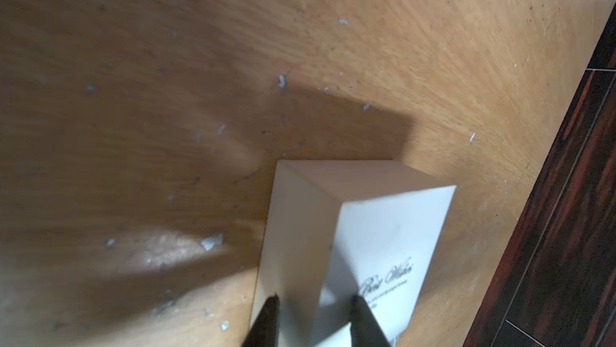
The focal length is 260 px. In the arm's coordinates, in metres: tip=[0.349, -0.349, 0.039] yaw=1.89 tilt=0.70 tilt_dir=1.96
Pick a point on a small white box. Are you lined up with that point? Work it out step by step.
Small white box: at (356, 218)
Spot straight below the gripper: (304, 305)
Offset right in the picture: about 0.010 m
Offset up in the picture: about 0.038 m
Picture right, in the arm's axes = (cos(yaw), sin(yaw)) = (cos(1.89), sin(1.89)) = (-0.314, 0.949)
Picture up, in the arm's axes = (-sin(yaw), cos(yaw)) = (-0.949, -0.314)
Move = offset right * picture right + offset up * picture up = 0.010 * (-0.314, 0.949) + 0.038 * (-0.949, -0.314) = (-0.039, -0.002) m
Goal = tip + move = (0.349, -0.349) + (-0.039, -0.002) = (0.310, -0.351) m
Distance to move = sqrt((-0.039)^2 + (-0.002)^2) = 0.039 m
Lined up (within 0.02 m)? 0.039 >= 0.02, so no
